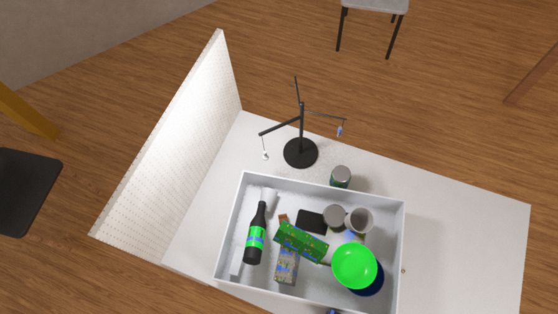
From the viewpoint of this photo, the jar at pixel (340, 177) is 1.31 metres away.
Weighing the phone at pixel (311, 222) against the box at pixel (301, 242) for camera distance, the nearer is the box.
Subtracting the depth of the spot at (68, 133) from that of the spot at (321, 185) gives -1.24 metres.
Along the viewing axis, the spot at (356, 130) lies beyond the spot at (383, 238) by 1.12 metres.
